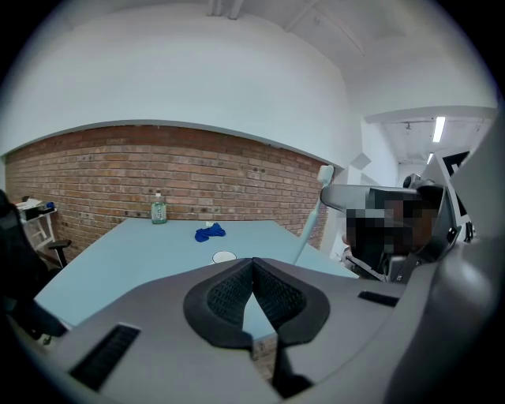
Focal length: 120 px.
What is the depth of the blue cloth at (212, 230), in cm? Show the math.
Real size ≈ 16.2 cm
Opposite edges: (195, 236), (222, 228)
Apparent size = √((222 − 195)² + (236 − 228)²) = 28 px
Depth = focal length × real size ÷ apparent size = 120 × 16.2 ÷ 28 = 69.4 cm
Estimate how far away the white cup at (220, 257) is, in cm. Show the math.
Real size ≈ 8.2 cm
Opposite edges: (212, 257), (236, 257)
Apparent size = 236 − 212 = 24 px
Depth = focal length × real size ÷ apparent size = 120 × 8.2 ÷ 24 = 41.0 cm
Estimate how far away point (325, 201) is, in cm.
13.2
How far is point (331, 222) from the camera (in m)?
1.45
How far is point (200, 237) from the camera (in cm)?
61.8
